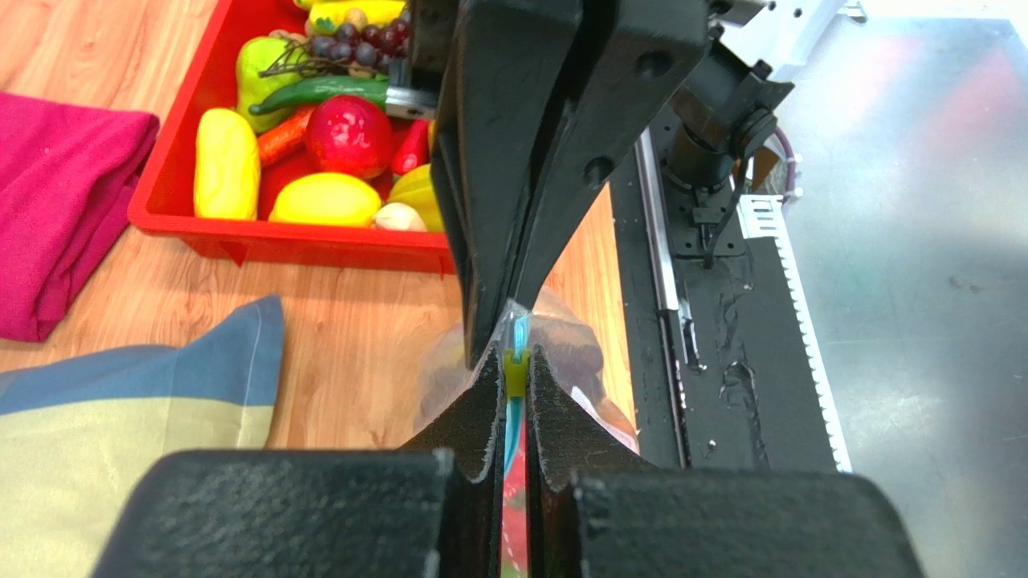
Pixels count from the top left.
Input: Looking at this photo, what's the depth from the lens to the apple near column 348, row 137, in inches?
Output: About 17.3 in from the camera.
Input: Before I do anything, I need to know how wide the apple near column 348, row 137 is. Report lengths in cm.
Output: About 7.2 cm.
